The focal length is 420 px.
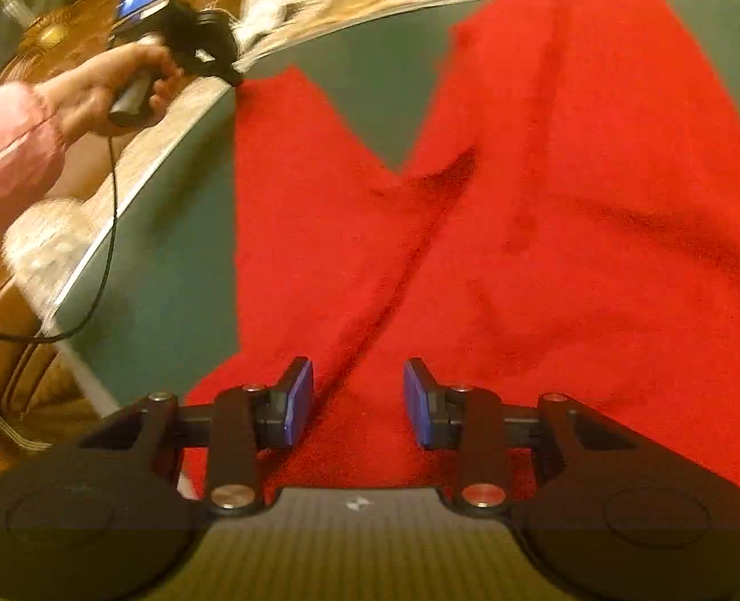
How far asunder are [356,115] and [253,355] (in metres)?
0.223

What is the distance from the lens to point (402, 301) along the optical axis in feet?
0.672

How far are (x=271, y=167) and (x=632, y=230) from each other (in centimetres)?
27.3

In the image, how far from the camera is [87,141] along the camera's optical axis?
1.093 m

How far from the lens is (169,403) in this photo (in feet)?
0.280

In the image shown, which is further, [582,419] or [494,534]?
[582,419]

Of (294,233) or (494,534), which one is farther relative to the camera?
(294,233)

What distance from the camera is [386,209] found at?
0.807 feet

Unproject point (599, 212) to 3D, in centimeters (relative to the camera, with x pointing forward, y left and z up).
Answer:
(17.8, -10.9, 4.0)

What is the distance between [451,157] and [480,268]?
86 millimetres

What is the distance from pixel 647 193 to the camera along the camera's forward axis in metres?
0.167

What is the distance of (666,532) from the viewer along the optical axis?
43mm

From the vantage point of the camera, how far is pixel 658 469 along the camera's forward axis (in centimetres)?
5.6

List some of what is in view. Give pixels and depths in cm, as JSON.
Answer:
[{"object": "green table", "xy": [174, 266], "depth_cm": 33.6}, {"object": "red garment", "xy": [555, 266], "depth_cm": 17.7}]

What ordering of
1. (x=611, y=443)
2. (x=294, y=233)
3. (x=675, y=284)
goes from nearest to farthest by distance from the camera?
1. (x=611, y=443)
2. (x=675, y=284)
3. (x=294, y=233)

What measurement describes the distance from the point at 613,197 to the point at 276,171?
24.9 centimetres

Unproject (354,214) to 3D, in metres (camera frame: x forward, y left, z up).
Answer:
(0.256, 0.009, 0.052)

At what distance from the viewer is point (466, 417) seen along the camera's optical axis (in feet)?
0.283
